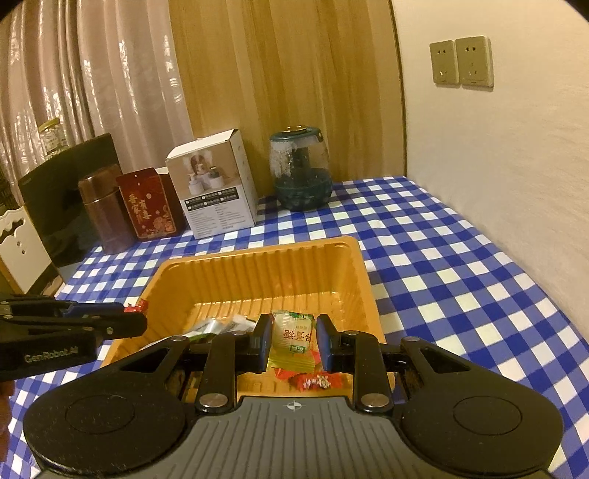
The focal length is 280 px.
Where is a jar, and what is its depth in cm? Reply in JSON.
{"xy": [299, 157], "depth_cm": 50.2}
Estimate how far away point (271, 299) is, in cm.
36.3
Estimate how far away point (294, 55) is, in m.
0.486
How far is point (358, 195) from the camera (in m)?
0.598
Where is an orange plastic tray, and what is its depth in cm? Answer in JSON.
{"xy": [317, 276], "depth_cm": 35.0}
